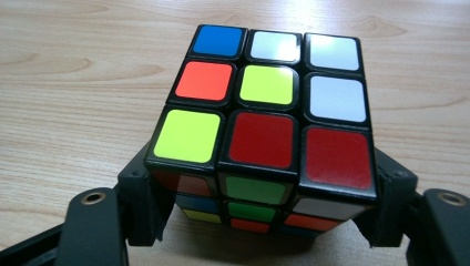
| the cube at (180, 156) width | 1.6 cm |
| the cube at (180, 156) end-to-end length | 2.3 cm |
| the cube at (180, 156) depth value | 5.5 cm |
